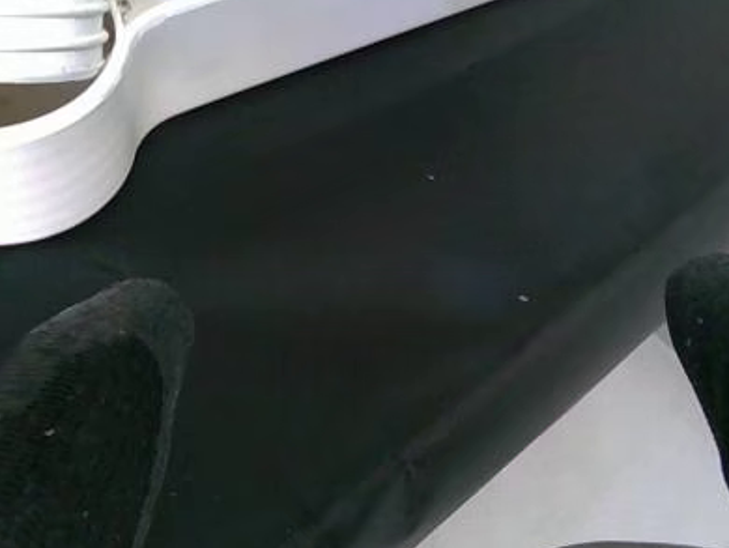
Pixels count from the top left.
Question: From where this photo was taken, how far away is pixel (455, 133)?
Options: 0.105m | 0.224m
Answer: 0.224m

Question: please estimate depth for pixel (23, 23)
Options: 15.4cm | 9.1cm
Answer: 15.4cm

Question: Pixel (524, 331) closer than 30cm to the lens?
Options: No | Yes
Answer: Yes

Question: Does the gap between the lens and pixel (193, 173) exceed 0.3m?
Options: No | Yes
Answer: No

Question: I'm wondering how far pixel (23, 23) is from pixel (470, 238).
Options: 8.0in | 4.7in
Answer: 4.7in

